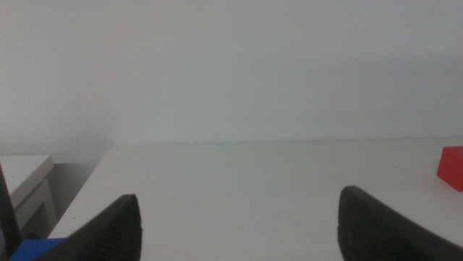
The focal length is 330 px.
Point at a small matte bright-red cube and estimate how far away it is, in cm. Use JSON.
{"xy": [451, 164], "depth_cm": 50.0}
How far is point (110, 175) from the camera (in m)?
0.56
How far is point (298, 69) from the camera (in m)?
0.61
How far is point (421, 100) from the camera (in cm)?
63.8
